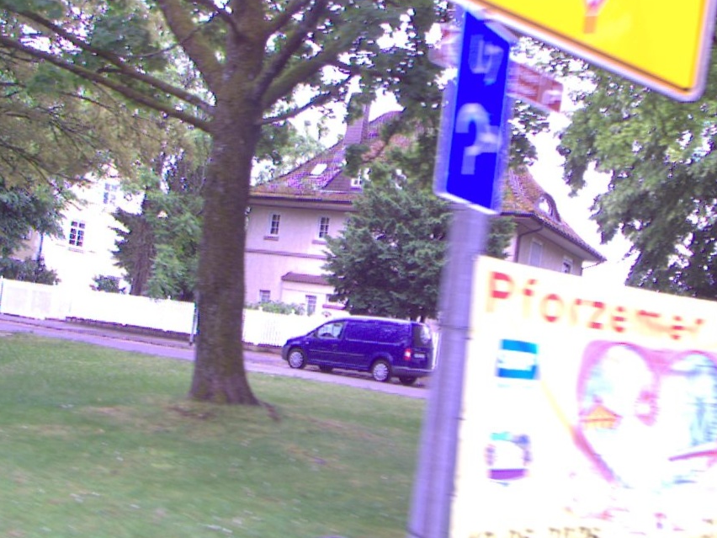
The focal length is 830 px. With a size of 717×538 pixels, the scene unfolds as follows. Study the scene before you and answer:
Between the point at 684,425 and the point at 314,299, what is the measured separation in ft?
114

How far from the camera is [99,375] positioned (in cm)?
1504

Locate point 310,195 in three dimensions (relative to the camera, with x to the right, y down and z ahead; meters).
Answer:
(-2.17, -3.26, 40.33)

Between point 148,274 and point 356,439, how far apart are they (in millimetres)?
29028

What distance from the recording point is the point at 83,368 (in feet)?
52.3

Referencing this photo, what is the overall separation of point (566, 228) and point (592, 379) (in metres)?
38.2

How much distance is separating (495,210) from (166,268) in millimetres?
30338

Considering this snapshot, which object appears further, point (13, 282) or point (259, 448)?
point (13, 282)

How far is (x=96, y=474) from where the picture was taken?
7.07 meters

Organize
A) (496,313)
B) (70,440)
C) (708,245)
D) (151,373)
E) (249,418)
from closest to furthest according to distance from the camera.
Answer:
(496,313), (70,440), (249,418), (151,373), (708,245)

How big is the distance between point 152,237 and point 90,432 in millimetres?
29517

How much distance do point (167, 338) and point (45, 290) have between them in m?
8.69

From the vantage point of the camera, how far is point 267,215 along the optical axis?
42.3 metres

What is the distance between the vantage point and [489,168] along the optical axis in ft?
14.5

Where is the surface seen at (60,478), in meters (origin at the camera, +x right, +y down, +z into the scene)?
(-2.39, 1.63, 6.76)

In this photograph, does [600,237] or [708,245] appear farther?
[600,237]

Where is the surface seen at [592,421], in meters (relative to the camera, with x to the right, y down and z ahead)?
(1.49, 0.92, 5.10)

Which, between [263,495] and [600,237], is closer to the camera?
[263,495]

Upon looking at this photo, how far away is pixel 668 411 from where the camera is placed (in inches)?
219

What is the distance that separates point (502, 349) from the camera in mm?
4746

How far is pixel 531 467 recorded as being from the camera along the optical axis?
191 inches

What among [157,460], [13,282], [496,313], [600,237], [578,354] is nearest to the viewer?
[496,313]

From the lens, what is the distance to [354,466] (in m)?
8.30
